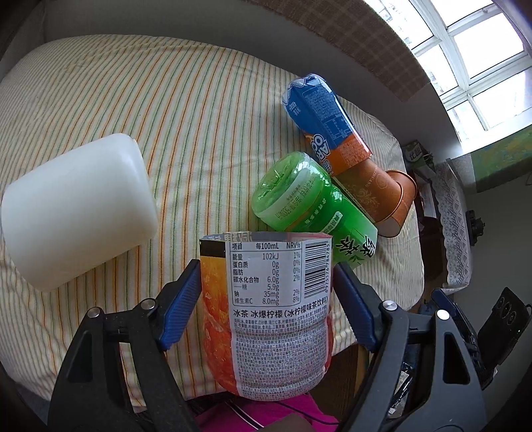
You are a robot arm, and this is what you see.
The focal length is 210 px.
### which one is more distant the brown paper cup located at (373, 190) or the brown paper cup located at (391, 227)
the brown paper cup located at (391, 227)

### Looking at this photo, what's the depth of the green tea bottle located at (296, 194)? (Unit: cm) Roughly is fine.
around 14 cm

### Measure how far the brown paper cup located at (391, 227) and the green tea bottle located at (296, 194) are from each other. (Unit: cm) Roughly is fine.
around 19 cm

